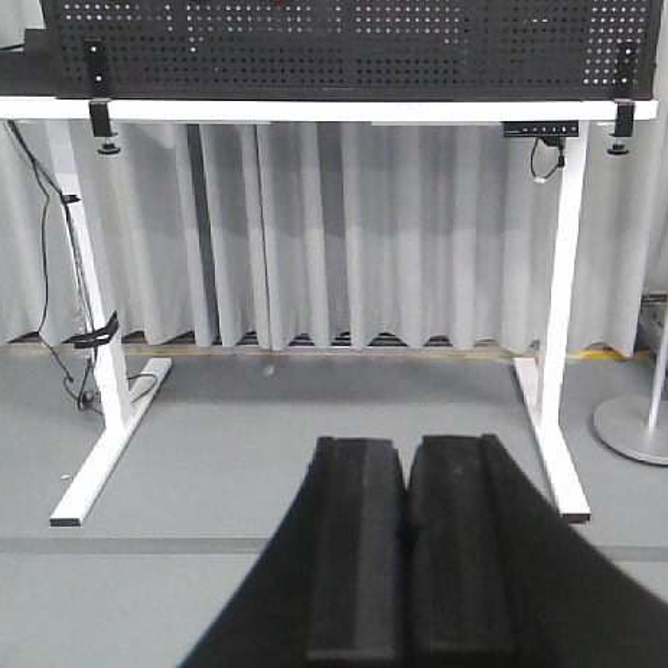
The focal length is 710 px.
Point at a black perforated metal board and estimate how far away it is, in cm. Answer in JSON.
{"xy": [351, 36], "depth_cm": 116.8}
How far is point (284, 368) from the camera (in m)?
2.093
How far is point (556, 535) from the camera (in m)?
0.089
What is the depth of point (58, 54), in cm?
116.9
